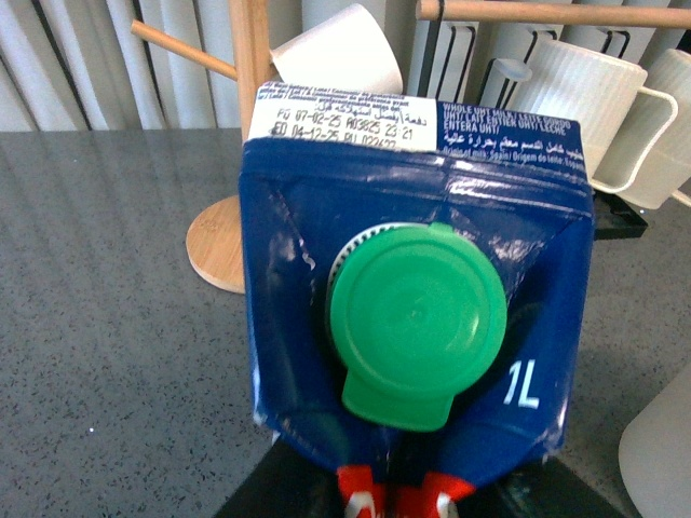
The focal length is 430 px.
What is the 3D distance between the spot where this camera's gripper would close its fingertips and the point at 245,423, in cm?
17.3

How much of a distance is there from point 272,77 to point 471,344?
10.03 inches

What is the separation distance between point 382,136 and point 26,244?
1.238 feet

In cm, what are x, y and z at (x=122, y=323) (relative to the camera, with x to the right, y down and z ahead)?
(-15.3, 4.0, 29.4)

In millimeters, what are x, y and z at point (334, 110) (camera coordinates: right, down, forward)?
(-2, -31, 85)

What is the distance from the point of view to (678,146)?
31.5cm

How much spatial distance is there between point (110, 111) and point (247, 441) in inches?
17.28

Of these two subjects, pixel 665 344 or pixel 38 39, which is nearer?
pixel 665 344

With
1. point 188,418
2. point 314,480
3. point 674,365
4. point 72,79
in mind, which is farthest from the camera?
point 72,79

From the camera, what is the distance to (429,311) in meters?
0.07

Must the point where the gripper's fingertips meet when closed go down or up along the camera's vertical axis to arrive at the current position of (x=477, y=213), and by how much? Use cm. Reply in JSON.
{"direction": "up", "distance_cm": 3.1}

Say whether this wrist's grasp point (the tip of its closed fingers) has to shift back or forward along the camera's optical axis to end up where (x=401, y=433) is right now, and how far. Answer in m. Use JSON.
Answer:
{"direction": "back", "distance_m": 0.025}

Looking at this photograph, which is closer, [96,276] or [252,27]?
[252,27]

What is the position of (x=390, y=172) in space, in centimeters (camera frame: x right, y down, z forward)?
(0.8, -1.7, 7.8)

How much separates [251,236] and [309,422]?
0.108ft

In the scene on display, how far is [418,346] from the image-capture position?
2.72 inches

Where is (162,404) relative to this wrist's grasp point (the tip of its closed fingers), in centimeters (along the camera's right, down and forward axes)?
(-11.6, 6.0, 14.9)

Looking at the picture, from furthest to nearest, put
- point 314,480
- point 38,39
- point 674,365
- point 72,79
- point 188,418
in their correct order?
point 72,79 → point 38,39 → point 674,365 → point 188,418 → point 314,480

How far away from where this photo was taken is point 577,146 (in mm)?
84

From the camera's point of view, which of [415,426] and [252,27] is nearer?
[415,426]

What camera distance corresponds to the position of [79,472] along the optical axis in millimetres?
219

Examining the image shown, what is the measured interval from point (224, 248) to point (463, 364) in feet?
0.98

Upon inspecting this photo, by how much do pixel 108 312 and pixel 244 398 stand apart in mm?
124

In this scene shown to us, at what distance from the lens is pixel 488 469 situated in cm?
6.4

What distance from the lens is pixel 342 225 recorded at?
0.255 feet

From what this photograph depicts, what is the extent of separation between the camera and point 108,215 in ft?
1.27

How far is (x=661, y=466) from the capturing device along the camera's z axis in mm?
206
